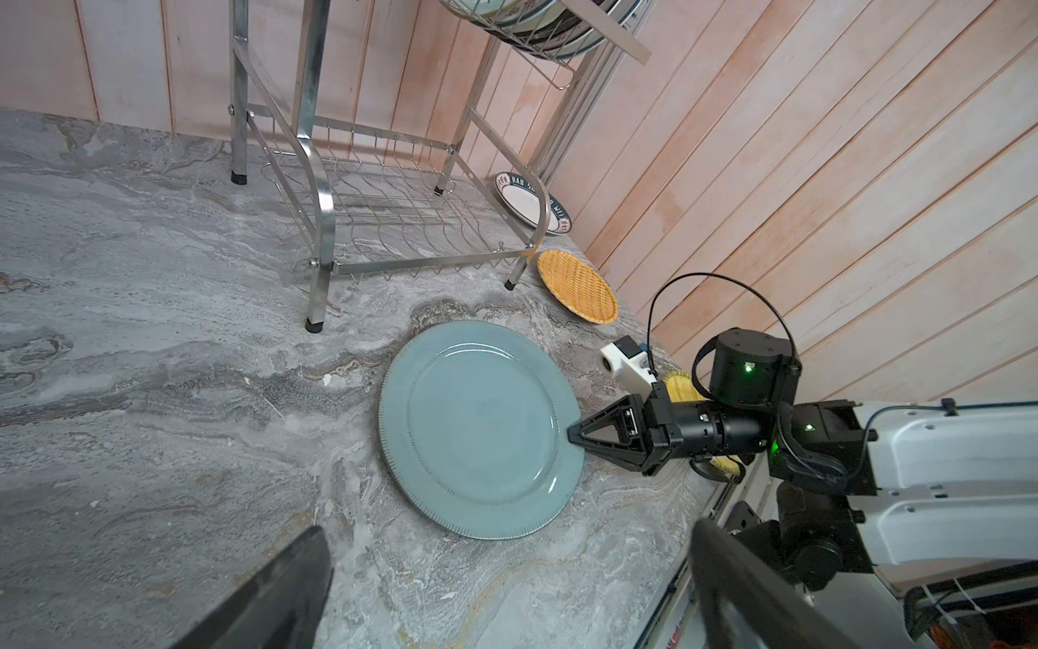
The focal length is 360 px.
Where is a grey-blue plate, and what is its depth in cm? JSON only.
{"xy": [477, 404], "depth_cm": 40.6}
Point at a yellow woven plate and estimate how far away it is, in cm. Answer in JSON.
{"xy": [571, 278], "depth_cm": 68.8}
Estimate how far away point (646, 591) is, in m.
0.37
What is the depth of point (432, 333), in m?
0.42
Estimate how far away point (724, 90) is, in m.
0.66
